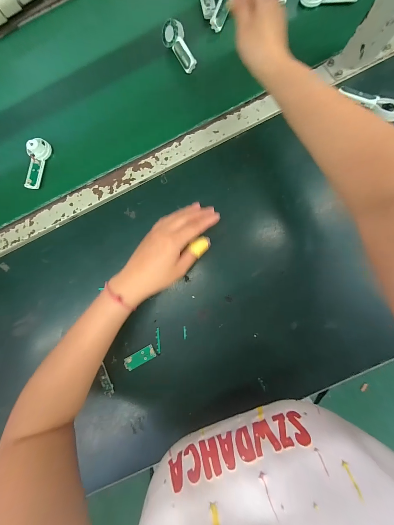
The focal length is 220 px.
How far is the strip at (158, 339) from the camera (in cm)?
34.3
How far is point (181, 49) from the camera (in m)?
0.38
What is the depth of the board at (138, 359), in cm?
34.1
